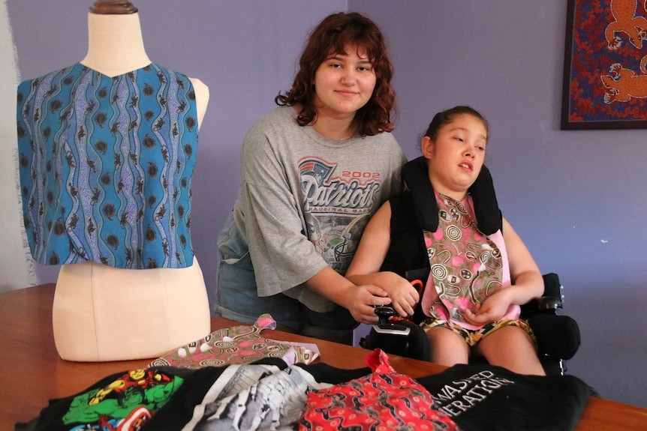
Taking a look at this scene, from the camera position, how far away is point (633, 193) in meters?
2.30

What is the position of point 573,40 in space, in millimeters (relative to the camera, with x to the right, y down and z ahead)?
(1076, -752, 2357)

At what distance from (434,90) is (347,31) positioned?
54.4 inches

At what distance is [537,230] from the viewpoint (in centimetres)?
255

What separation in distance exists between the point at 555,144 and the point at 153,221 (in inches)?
78.3

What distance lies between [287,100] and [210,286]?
3.13 ft

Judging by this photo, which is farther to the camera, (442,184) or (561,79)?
(561,79)

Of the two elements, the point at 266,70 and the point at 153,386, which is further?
the point at 266,70

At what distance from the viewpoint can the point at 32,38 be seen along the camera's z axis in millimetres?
1586

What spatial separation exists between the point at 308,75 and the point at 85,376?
964 mm

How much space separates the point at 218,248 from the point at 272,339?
1.65 ft

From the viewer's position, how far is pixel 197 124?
44.3 inches

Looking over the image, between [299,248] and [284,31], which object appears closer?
[299,248]

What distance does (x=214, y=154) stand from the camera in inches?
84.8

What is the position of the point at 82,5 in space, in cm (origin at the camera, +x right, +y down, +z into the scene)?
(-74, -65, 169)

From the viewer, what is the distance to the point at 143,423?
784 mm

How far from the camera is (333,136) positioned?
1.59 meters

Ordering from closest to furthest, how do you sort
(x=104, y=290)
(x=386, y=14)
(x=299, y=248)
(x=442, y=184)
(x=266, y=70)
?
1. (x=104, y=290)
2. (x=299, y=248)
3. (x=442, y=184)
4. (x=266, y=70)
5. (x=386, y=14)

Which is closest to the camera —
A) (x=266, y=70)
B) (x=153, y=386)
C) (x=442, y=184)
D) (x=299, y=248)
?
(x=153, y=386)

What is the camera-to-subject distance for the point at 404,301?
53.4 inches

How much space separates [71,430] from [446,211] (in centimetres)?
120

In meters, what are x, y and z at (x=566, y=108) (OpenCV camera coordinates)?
(1.06, -0.47, 2.40)

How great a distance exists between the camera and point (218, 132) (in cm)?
217
